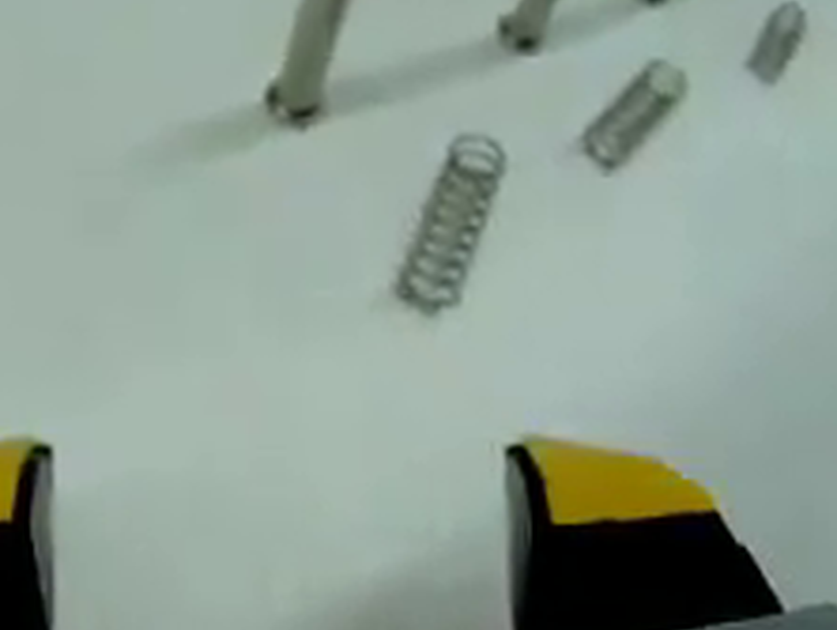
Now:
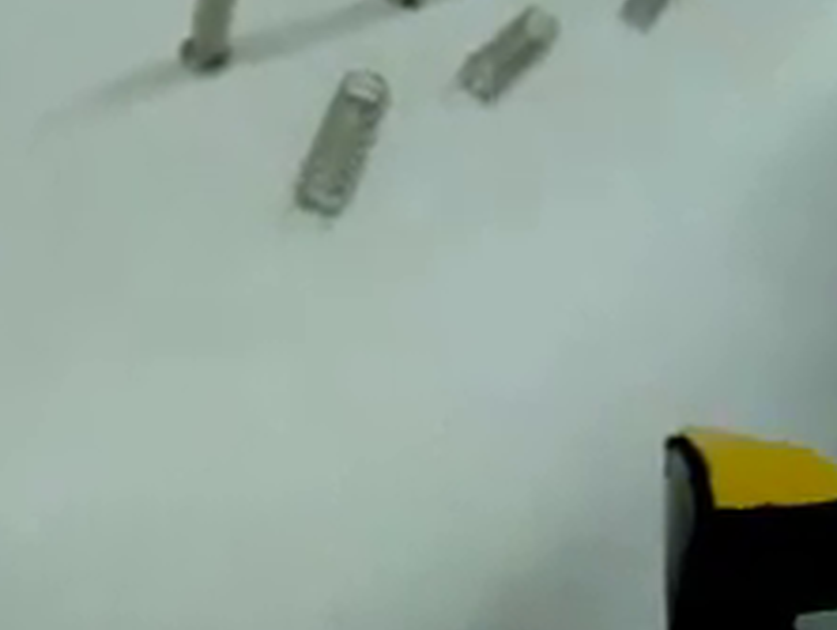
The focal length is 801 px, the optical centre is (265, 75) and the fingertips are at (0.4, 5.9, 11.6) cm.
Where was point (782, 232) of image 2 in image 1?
out of view
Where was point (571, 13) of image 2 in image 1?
[696, 66]
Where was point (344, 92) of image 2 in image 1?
[456, 161]
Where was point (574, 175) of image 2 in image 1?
[701, 261]
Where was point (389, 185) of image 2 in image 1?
[502, 268]
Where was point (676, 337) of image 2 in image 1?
[797, 446]
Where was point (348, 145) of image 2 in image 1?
[459, 226]
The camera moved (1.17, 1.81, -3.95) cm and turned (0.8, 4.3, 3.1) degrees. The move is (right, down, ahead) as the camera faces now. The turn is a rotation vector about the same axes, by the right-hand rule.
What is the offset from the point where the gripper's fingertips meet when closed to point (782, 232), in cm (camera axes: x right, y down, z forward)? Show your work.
In image 1: out of view, so can't triangulate
Estimated depth ≈ 25.9 cm
Right of the camera ≈ 20.0 cm
Down from the camera ≈ 6.0 cm
Offset = (right, down, depth) - fingertips = (20.0, 6.0, 25.9) - (0.4, 5.9, 11.6) = (19.6, 0.1, 14.3) cm
Between the fingers? no
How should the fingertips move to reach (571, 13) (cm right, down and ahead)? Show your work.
In image 1: (696, 66)
Lens distortion: too large to triangulate
Estimated depth ≈ 33.2 cm
Right of the camera ≈ 13.4 cm
Down from the camera ≈ -2.7 cm
Offset = (right, down, depth) - fingertips = (13.4, -2.7, 33.2) - (0.4, 5.9, 11.6) = (13.0, -8.6, 21.6) cm
Between the fingers? no
